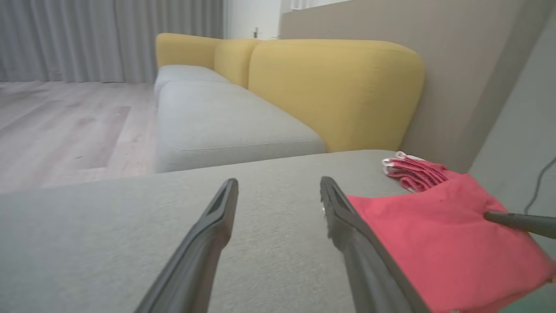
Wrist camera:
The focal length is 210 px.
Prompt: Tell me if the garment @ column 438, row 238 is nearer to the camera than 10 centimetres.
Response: No

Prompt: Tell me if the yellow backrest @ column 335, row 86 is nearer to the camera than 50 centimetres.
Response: No

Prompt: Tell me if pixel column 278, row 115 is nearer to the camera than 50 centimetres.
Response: No

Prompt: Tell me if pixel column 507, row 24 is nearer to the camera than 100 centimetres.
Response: Yes

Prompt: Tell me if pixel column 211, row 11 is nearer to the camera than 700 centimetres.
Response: Yes

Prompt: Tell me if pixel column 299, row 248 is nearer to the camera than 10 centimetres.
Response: No

